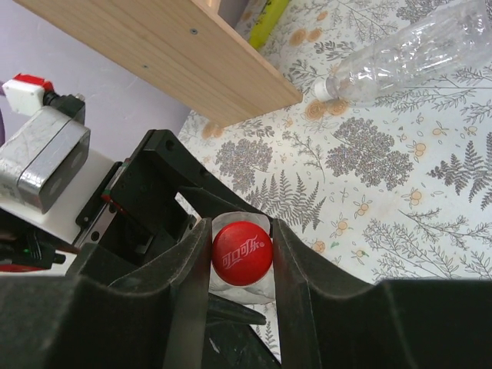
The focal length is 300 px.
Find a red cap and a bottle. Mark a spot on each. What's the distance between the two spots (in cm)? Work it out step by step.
Red cap: pixel (243, 250), depth: about 11.5 cm
Bottle: pixel (450, 40), depth: about 35.1 cm
Difference across the image: about 31.1 cm
Depth difference = 35.1 - 11.5 = 23.6 cm
Distance = sqrt(difference across the image^2 + depth difference^2) = sqrt(31.1^2 + 23.6^2) = 39.0 cm
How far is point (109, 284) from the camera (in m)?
0.165
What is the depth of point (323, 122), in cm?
46.7
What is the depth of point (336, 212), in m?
0.405
